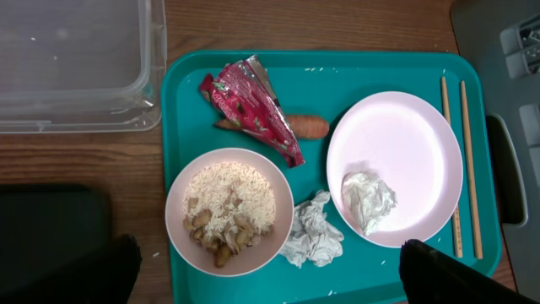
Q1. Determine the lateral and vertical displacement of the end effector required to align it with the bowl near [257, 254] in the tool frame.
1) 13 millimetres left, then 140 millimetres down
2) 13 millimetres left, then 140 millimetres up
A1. 1

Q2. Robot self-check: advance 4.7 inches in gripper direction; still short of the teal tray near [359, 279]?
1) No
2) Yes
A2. 2

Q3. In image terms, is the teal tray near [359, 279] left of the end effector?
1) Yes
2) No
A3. 2

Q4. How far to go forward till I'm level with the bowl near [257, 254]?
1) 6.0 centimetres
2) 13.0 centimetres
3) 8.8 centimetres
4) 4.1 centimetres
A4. 2

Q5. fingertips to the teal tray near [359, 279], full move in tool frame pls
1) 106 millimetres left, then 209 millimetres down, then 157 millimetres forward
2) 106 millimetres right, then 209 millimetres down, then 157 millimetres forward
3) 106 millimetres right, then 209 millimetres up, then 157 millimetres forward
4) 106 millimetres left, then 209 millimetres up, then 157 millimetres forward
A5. 2

